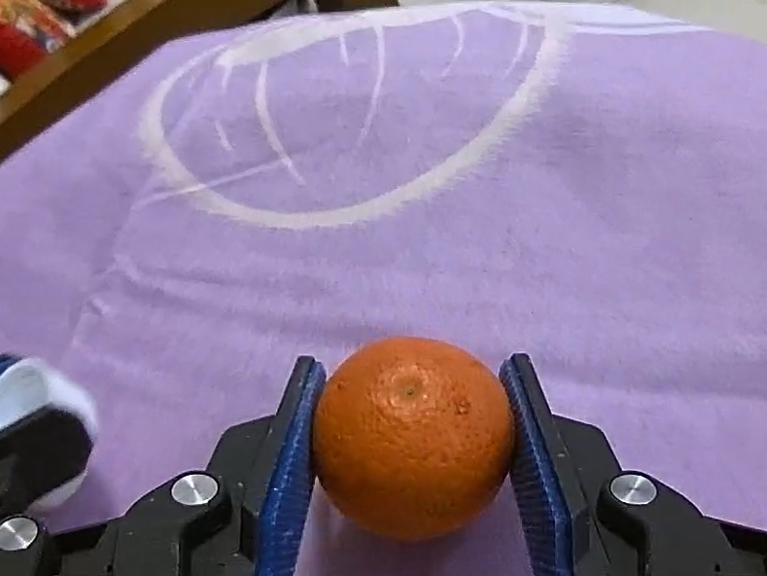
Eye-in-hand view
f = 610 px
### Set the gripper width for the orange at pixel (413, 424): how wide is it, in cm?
3.4 cm.

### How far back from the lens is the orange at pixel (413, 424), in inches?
3.8 in.

